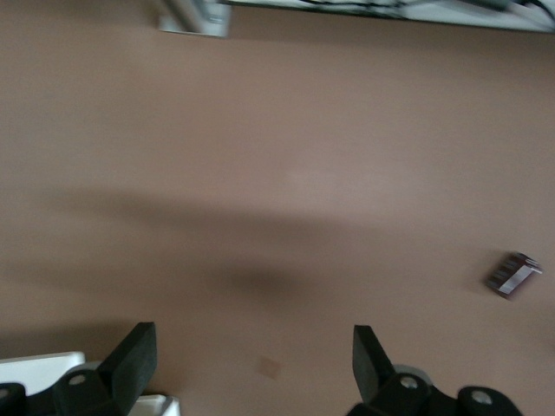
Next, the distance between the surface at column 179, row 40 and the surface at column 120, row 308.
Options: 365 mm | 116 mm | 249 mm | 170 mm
365 mm
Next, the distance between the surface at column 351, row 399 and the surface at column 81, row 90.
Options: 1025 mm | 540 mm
540 mm
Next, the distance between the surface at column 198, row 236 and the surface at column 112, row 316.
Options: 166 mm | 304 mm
166 mm
